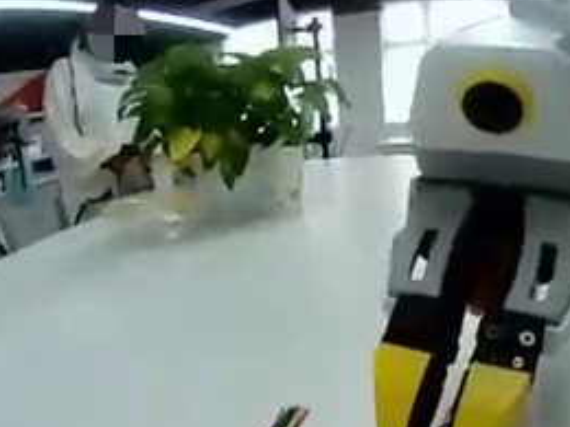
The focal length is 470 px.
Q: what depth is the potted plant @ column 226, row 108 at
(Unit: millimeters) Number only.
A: 720
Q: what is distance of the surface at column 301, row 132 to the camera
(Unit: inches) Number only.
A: 31.9
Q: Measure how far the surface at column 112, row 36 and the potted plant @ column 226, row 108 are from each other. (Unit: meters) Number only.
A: 1.117
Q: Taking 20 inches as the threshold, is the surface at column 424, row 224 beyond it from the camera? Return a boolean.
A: false
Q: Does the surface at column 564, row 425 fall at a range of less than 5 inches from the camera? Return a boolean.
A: false
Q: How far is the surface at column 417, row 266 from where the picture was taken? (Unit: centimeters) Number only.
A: 18.7
